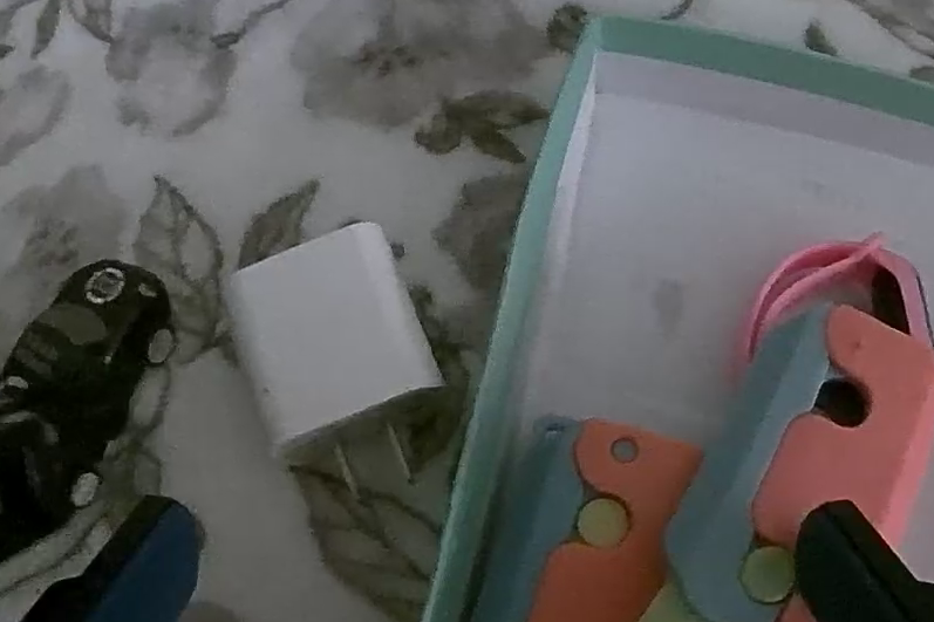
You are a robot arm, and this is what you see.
Question: Need the charger near (332,341)'s length. Report lengths in mm. A rough figure will do. Tell me briefly.
Answer: Best guess, 58 mm.

Question: From this photo, how wide is the charger near (332,341) (mm)? A rough figure will do. Tell me briefly.
Answer: Best guess: 39 mm.

Question: Range to the charger near (332,341) (mm)? A rough figure will do. Tell me briefly.
Answer: Its depth is about 152 mm.

